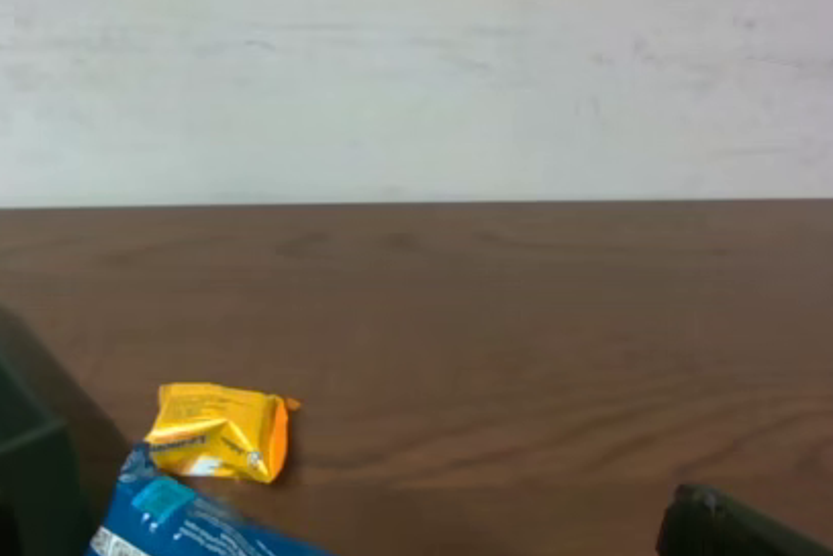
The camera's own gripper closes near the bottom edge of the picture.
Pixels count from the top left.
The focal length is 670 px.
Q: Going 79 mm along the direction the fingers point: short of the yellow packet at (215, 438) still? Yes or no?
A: yes
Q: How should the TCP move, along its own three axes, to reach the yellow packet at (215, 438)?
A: 2.2 in to the left, 4.6 in down and 7.1 in forward
